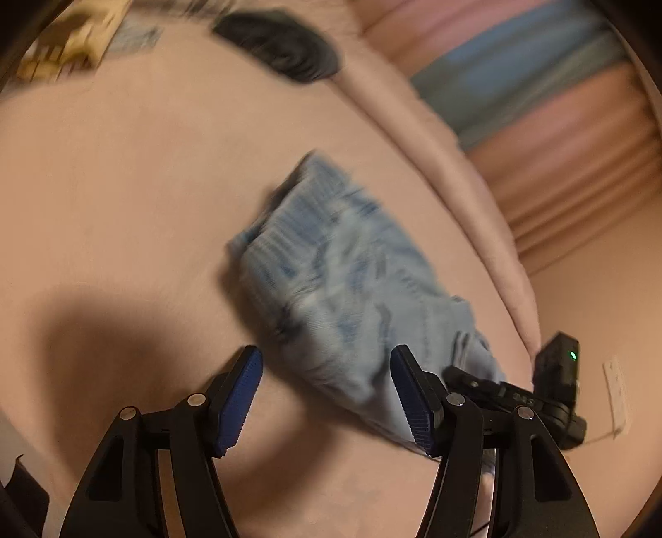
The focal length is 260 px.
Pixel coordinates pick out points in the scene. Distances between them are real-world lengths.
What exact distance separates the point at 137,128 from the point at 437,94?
50.02 inches

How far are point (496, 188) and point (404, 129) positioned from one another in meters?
0.99

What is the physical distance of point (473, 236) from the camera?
53.1 centimetres

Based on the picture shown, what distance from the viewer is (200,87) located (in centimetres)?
14.2

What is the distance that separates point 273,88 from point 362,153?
0.14 m

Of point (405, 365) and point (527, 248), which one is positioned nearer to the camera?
point (405, 365)

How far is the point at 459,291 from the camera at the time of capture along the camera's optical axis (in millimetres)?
344

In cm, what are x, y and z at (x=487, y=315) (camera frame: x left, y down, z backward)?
(-29.9, 6.7, -41.8)

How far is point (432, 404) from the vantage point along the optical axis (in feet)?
0.23

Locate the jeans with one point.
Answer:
(343,285)

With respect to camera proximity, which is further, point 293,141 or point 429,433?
point 293,141

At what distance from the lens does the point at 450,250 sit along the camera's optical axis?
38.4cm

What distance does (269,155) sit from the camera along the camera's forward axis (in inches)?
6.58

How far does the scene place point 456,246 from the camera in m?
0.43

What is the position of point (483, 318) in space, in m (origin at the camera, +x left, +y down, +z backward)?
(-0.265, 0.067, -0.385)

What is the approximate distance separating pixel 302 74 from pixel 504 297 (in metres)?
0.69

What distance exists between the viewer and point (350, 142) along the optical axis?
28.4 centimetres

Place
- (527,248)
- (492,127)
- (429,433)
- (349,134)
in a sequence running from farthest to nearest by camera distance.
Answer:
(527,248) > (492,127) > (349,134) > (429,433)
